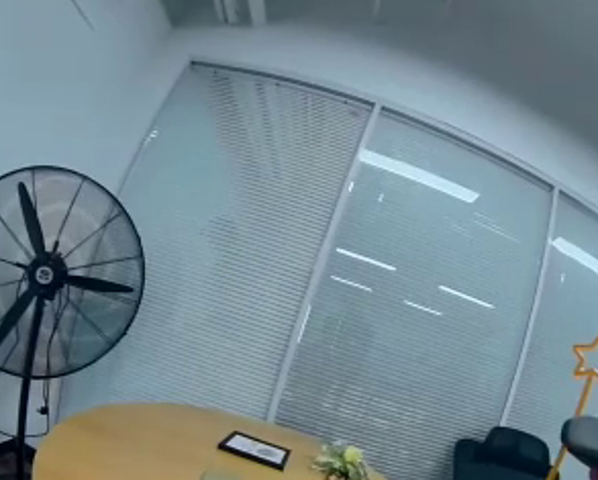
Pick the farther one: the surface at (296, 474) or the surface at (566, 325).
the surface at (566, 325)

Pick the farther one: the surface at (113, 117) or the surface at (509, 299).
the surface at (113, 117)

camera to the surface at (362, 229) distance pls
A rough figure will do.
Depth: 1.4m.

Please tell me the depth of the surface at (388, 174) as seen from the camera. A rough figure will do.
1.5m.

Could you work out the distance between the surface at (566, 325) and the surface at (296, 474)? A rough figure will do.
I'd say 1.6m.

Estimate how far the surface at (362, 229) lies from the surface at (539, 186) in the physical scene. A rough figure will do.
It's about 1.1m.

